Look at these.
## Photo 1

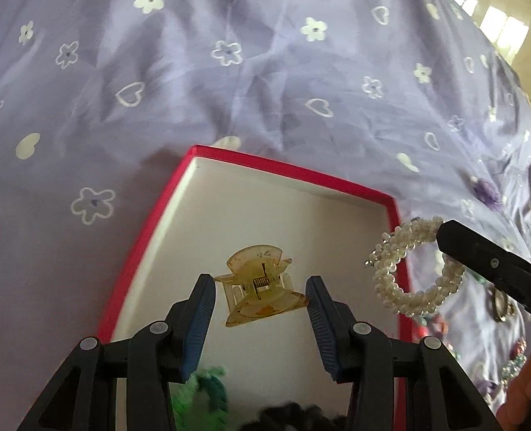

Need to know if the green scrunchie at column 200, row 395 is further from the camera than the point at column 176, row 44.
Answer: no
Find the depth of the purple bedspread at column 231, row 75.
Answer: approximately 28.5 centimetres
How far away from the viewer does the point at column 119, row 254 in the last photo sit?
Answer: approximately 16.2 centimetres
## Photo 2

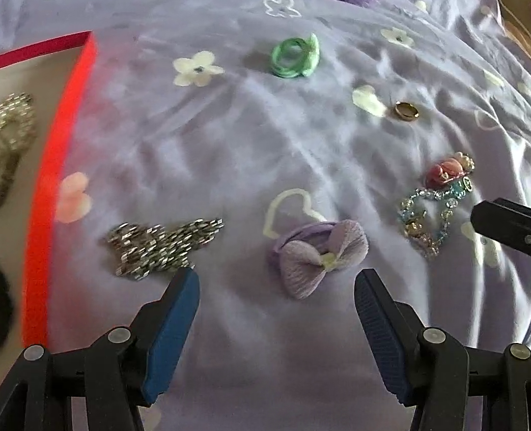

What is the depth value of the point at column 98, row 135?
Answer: approximately 19.4 centimetres
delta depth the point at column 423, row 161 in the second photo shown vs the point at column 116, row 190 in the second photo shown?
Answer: approximately 4.2 centimetres
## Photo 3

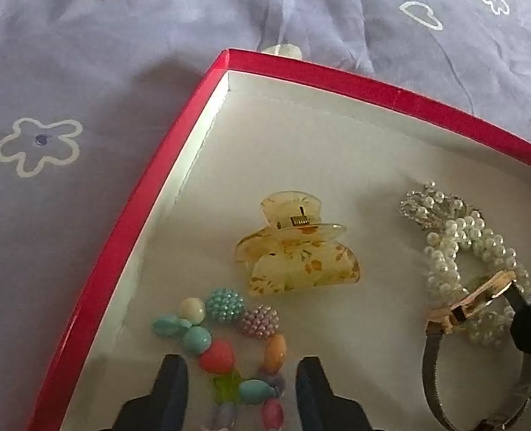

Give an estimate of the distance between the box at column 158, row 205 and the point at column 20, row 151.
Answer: approximately 7.4 centimetres
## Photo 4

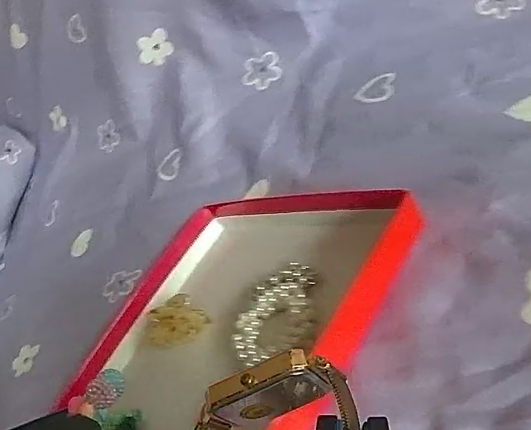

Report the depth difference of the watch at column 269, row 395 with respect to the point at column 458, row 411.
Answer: approximately -6.0 centimetres
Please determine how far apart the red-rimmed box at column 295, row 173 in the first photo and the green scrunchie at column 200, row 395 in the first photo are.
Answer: approximately 20.3 centimetres
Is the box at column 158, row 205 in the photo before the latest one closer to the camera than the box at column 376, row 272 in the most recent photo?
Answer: yes
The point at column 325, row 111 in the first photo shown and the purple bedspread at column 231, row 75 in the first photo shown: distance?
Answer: approximately 13.2 centimetres
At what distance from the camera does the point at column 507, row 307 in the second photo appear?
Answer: approximately 15.5 centimetres
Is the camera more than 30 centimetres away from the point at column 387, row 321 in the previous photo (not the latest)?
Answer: no
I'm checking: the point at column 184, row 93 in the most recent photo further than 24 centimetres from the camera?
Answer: yes
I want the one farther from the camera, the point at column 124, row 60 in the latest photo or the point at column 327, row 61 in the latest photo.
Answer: the point at column 124, row 60 in the latest photo
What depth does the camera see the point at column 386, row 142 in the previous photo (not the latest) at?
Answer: approximately 20.3 centimetres
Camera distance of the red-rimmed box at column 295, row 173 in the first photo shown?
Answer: approximately 23.6 centimetres
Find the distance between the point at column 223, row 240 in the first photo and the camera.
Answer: approximately 19.9 centimetres
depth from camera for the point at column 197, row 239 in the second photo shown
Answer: approximately 16.9 centimetres
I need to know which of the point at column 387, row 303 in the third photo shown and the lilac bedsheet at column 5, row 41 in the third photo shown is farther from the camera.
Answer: the lilac bedsheet at column 5, row 41 in the third photo shown
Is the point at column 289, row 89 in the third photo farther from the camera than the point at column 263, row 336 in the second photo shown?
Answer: yes
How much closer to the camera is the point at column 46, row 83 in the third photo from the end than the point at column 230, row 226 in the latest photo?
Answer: 21.5 centimetres
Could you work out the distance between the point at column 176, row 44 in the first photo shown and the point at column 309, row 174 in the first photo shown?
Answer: approximately 24.0 centimetres
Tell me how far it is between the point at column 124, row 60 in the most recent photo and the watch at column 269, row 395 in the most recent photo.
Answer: approximately 53.0 centimetres
